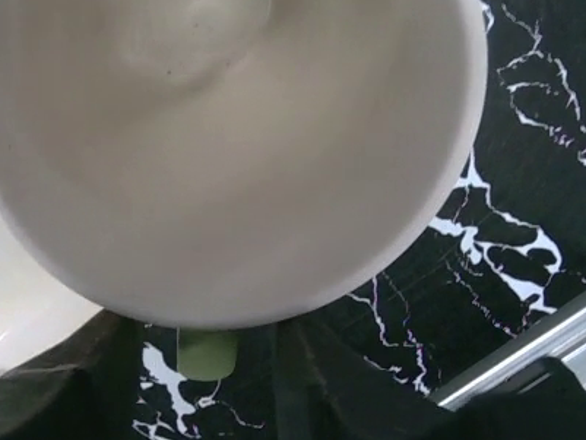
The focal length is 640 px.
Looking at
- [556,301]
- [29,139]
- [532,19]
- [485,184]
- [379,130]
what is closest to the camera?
[29,139]

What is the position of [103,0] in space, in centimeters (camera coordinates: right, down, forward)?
(-4.8, -5.6, 15.8)

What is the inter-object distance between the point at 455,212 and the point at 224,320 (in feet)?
0.47

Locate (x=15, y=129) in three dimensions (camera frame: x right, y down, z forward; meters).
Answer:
(-0.045, -0.015, 0.100)

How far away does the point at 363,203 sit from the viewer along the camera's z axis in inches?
4.95

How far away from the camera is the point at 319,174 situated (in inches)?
5.37

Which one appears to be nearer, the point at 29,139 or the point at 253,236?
the point at 29,139

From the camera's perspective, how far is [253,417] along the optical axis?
0.26 m

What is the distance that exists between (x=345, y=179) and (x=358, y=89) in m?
0.02

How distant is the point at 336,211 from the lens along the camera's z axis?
0.13 metres

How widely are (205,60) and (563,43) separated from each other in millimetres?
126

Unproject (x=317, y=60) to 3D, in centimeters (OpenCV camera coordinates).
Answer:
(0.6, -3.8, 15.3)

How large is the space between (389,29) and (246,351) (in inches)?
6.05

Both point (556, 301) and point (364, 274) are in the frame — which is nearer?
point (364, 274)

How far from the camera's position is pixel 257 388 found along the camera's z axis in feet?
0.84

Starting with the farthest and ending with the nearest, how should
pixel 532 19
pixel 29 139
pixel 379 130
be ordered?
pixel 532 19
pixel 379 130
pixel 29 139

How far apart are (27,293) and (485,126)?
0.561 ft

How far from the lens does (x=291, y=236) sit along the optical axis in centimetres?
13.0

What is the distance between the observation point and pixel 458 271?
253mm

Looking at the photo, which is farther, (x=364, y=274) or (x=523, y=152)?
(x=523, y=152)

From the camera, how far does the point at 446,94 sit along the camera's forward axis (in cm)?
11.2

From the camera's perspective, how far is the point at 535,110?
23.3 cm

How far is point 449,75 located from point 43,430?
0.275ft
